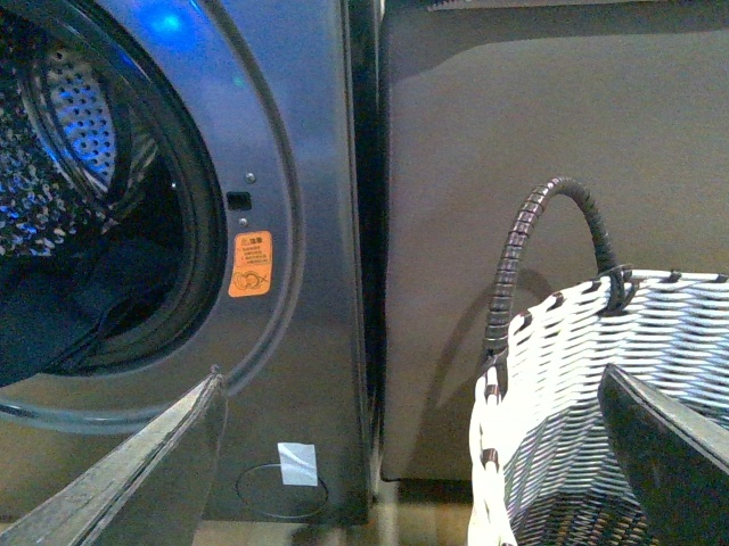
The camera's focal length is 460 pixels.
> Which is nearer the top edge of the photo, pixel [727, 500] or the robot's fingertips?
The robot's fingertips
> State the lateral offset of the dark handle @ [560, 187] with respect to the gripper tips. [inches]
Right 3.9 in
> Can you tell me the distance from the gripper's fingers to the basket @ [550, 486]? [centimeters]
Approx. 38.5 cm
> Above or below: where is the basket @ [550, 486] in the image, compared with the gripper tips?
Below
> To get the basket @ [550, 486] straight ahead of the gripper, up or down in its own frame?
Down
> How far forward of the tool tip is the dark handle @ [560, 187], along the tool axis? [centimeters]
Approx. 16.4 cm
